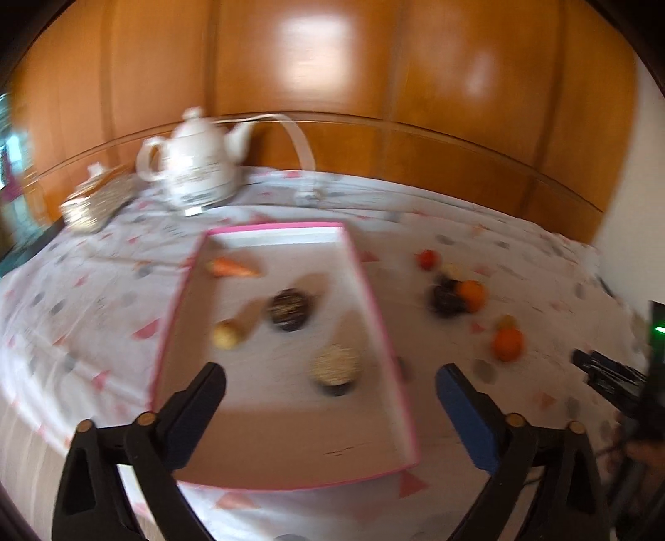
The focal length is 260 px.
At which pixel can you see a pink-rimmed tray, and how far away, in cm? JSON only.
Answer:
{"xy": [339, 305], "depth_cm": 26.6}

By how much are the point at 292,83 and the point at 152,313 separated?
18.63 inches

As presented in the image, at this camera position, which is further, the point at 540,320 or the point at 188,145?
the point at 188,145

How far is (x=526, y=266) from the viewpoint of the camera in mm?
379

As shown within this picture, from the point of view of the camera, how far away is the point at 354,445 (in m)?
0.164

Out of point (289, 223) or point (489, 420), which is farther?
point (289, 223)

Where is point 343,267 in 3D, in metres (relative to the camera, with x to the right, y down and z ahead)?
(0.016, -0.028, 0.310)

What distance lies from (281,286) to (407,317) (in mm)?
142

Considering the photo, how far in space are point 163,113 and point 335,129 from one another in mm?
427

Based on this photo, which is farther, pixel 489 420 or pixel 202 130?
pixel 202 130

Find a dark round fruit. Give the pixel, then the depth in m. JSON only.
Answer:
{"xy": [290, 310], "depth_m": 0.226}

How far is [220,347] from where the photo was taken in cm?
21.5

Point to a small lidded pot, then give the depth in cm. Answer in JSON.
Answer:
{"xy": [201, 163], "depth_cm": 35.4}

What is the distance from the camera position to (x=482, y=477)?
14.0 centimetres

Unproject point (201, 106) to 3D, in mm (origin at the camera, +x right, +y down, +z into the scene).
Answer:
(-287, -409, 407)

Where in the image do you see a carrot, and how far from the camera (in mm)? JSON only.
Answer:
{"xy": [233, 267], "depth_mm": 277}

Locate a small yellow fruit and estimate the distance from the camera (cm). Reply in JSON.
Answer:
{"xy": [225, 334], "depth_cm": 20.2}

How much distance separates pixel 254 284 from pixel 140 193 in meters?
0.496

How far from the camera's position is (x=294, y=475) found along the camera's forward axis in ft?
0.473

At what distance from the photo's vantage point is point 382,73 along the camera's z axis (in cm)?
35.0

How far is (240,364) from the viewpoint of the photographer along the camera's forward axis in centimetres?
20.6

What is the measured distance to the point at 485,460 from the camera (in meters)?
0.056
